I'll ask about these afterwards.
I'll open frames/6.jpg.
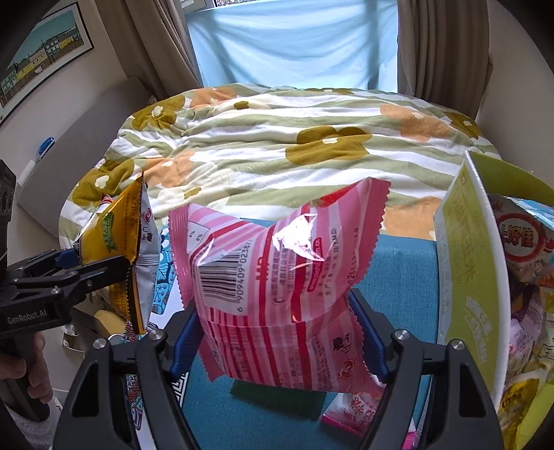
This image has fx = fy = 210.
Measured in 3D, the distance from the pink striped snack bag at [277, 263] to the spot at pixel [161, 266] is 251 mm.
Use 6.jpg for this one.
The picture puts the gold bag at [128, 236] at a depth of 115 mm.
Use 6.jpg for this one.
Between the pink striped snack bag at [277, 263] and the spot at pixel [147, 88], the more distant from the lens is the spot at pixel [147, 88].
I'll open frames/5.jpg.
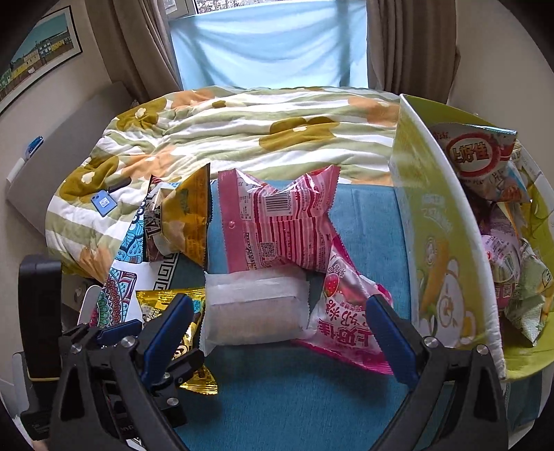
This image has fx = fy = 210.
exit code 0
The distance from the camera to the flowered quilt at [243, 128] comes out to 702 mm.
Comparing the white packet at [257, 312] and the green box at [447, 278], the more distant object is the white packet.
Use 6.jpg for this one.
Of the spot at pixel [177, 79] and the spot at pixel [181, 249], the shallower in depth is the spot at pixel [181, 249].
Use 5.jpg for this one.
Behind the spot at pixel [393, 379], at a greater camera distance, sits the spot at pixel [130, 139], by 611 mm.
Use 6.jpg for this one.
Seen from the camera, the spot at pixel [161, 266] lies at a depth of 264 mm.
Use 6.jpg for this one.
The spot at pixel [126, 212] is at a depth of 110 mm.
